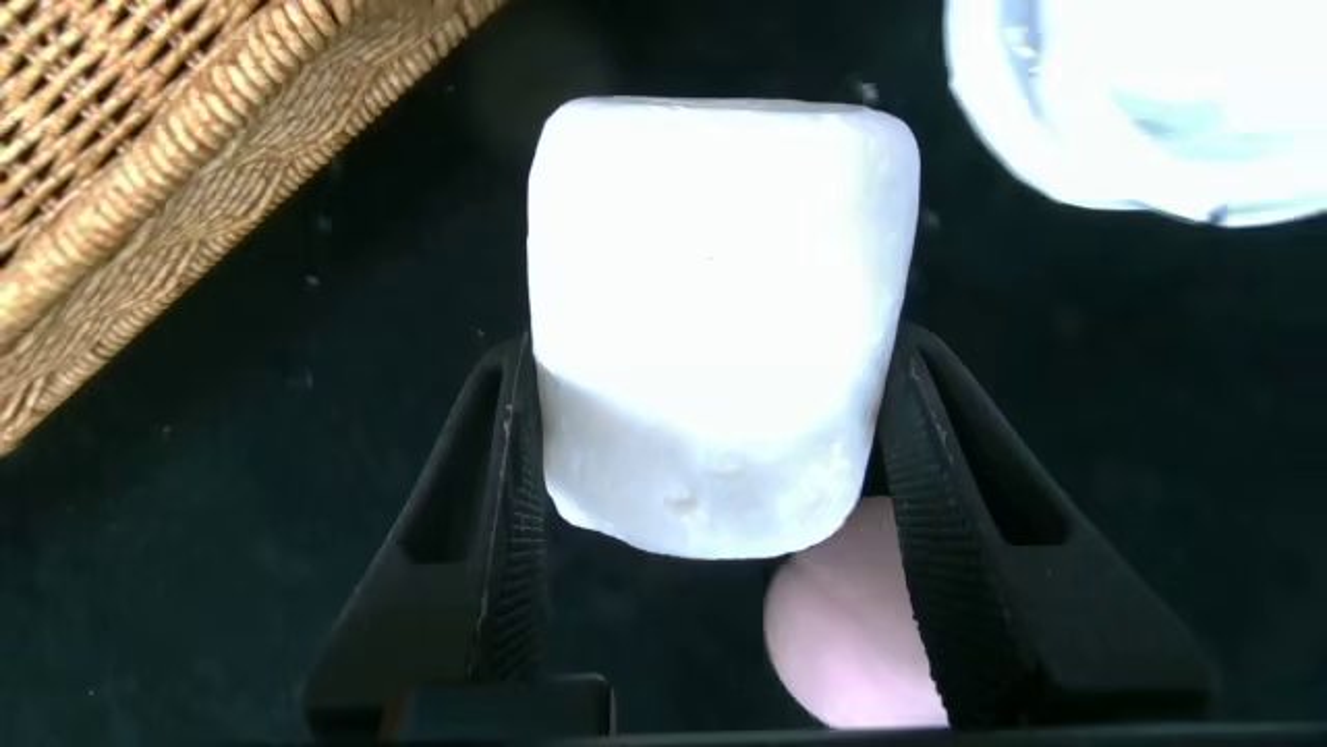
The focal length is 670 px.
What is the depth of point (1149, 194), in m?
0.15
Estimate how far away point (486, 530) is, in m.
0.09
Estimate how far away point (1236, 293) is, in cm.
18.3
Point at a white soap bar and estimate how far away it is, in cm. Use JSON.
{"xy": [726, 208], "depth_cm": 10.2}
